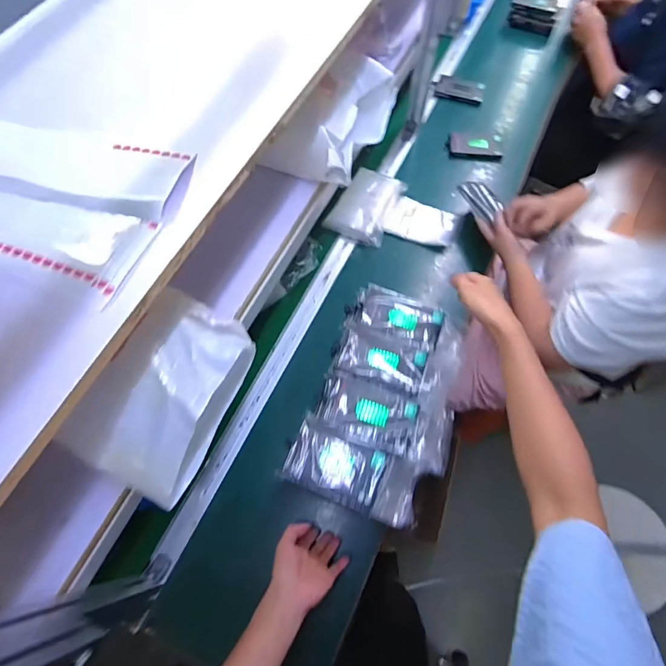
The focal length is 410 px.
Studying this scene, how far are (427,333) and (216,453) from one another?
1.449ft

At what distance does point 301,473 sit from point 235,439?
25.2cm

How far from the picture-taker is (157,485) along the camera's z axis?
1.551 feet

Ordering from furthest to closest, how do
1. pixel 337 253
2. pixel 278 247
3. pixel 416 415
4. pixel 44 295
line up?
pixel 337 253 > pixel 278 247 > pixel 416 415 > pixel 44 295

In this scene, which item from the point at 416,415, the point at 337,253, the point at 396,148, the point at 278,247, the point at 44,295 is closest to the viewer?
the point at 44,295

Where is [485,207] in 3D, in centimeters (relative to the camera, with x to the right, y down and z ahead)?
(32.8, -26.9, 88.4)

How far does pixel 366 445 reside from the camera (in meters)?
0.59

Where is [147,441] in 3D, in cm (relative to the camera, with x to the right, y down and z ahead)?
(-20.7, 12.1, 46.0)

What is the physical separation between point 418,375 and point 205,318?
1.062 ft

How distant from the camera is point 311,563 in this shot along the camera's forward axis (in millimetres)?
568

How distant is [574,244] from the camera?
82.4 centimetres

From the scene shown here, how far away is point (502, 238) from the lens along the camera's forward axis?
0.85m

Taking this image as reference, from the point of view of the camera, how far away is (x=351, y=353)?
636mm

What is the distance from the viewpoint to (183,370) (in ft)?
1.51

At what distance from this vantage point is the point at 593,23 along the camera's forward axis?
3.585 feet

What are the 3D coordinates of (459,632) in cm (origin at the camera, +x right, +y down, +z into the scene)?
(37.6, 89.1, 122.8)

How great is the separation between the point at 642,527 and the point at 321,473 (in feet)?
4.45

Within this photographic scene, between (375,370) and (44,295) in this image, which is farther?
(375,370)

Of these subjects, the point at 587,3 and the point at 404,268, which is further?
the point at 587,3

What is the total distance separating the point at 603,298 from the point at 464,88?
2.439ft

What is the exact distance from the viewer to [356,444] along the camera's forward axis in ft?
1.94

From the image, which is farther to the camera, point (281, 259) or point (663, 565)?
point (663, 565)

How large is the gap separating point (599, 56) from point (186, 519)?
146.0cm
